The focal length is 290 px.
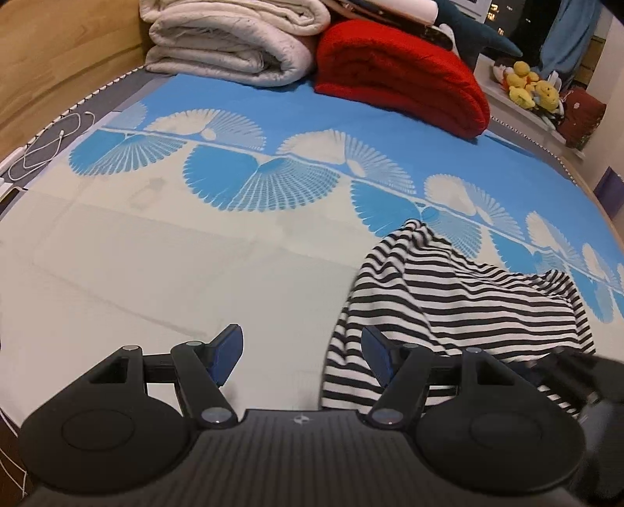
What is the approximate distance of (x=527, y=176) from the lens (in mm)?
756

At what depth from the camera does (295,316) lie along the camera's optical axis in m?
0.325

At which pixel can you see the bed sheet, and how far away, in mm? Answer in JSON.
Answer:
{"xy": [155, 254], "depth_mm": 339}

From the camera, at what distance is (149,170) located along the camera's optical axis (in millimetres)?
434

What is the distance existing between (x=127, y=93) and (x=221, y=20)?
337 millimetres

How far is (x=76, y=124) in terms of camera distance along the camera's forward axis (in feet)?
1.623

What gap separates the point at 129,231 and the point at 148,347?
17.5 cm

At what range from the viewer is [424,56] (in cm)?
59.7

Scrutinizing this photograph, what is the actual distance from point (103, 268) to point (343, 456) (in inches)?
14.81

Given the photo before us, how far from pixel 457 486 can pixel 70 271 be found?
43.1cm

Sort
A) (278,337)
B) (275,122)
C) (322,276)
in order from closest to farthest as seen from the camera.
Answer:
1. (278,337)
2. (322,276)
3. (275,122)

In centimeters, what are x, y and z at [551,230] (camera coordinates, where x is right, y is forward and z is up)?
(67.9, 58.3, 8.5)

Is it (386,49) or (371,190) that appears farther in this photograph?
(386,49)

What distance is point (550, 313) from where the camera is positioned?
322 millimetres

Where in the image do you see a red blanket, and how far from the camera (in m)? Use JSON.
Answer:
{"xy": [401, 74], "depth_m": 0.656}

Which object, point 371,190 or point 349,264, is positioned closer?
point 349,264

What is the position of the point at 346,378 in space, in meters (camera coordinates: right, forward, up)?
(0.040, 0.262, -0.112)

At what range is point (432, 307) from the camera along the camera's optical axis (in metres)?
0.315

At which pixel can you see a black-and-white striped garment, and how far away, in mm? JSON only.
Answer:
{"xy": [448, 300], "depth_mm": 316}

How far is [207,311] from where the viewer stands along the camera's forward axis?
308 mm

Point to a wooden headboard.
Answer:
[58,58]
